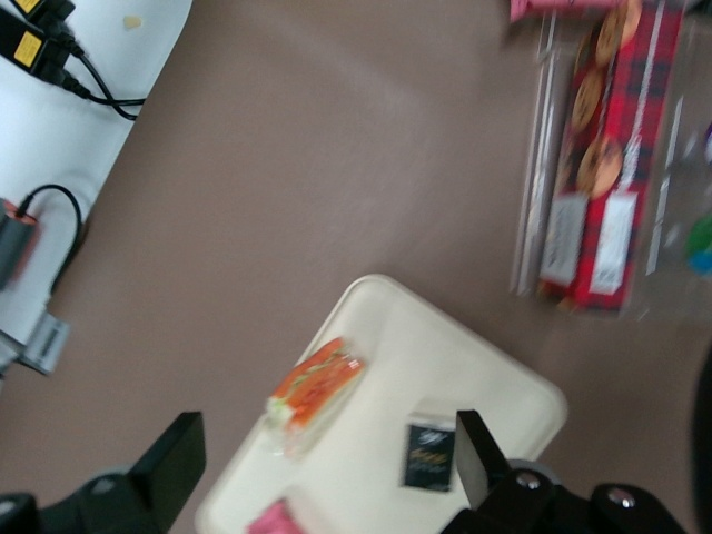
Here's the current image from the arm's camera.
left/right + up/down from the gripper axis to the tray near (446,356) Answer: It's 10.0 centimeters right and 8.0 centimeters down.
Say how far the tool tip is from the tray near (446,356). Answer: 32.1 centimeters in a straight line.
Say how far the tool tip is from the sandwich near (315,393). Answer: 25.3 centimeters in a straight line.
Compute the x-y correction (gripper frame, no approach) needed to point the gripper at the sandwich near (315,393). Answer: Go 3.4 centimeters left and 9.4 centimeters down.
